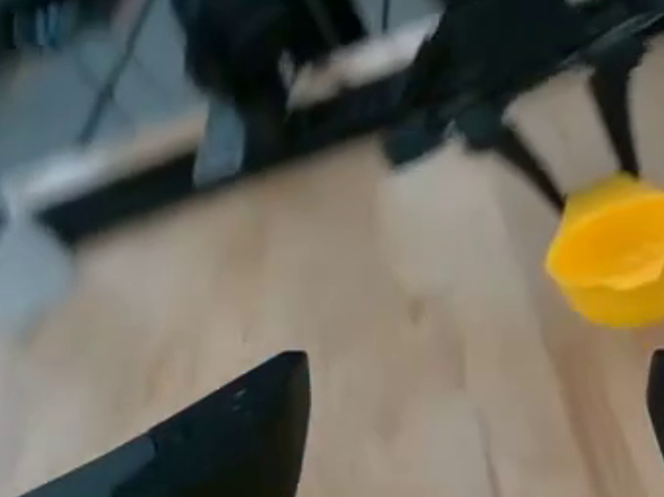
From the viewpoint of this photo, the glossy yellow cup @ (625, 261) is 11.8 inches away.
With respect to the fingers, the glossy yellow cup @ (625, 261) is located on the right.
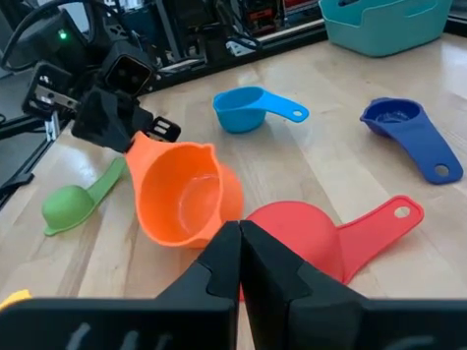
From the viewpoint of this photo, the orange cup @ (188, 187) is 11.2 inches away.
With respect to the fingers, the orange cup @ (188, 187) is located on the left.
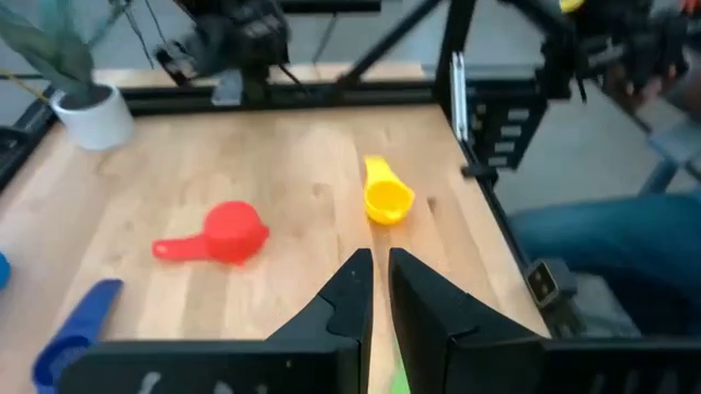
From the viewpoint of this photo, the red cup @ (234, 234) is 17.3 inches away.
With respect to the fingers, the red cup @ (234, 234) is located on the left.
